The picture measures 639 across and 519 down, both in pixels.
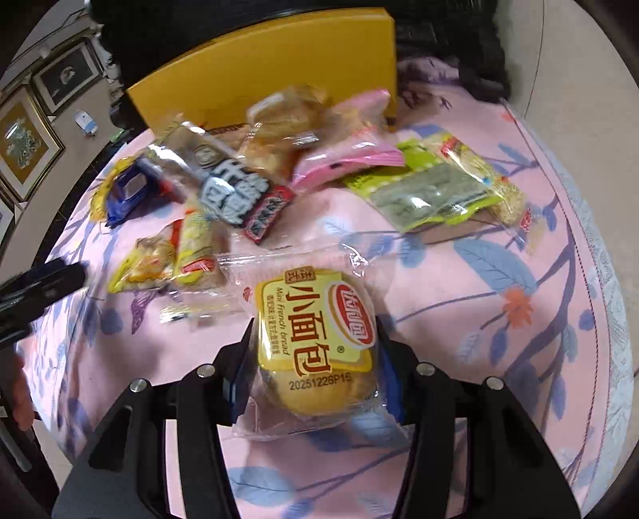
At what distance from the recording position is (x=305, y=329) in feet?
0.281

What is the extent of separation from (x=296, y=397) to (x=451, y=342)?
3.40 inches

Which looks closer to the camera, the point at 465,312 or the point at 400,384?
the point at 400,384

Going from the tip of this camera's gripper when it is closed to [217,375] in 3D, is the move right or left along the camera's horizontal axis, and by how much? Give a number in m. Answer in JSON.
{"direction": "left", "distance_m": 0.034}

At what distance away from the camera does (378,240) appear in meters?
0.150

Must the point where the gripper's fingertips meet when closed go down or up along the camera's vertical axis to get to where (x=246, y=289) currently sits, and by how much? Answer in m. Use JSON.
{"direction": "up", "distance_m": 0.020}

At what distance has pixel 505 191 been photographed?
0.128 m

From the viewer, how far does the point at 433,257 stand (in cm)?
13.8

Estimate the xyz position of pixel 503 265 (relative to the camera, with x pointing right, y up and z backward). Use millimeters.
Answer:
(121, -3, -126)

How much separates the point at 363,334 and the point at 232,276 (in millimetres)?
95

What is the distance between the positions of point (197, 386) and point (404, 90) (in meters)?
0.373

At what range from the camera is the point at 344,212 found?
0.543 ft

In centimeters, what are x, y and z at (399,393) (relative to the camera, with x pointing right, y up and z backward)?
(2.6, -4.3, -6.8)

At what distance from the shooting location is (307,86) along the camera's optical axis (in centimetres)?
15.9

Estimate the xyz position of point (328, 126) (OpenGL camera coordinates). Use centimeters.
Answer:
(0.8, 9.9, -16.0)

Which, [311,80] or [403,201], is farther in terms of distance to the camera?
[311,80]

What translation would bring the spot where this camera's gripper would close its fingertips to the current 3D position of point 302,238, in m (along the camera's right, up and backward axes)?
(-0.011, 0.052, -0.032)

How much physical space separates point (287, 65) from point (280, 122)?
7.5 centimetres

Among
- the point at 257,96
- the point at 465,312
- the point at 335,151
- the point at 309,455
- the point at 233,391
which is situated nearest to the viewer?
the point at 233,391

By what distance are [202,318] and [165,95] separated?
0.855ft

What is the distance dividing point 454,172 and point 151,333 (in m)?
0.241

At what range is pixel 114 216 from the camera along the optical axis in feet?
0.649

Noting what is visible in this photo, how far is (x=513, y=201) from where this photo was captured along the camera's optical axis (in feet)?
0.410

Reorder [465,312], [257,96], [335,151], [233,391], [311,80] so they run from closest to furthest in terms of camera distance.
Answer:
[233,391] < [465,312] < [335,151] < [311,80] < [257,96]

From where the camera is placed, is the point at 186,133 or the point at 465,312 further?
the point at 186,133

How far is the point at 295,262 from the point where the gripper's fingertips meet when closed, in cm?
4.1

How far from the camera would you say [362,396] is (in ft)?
0.269
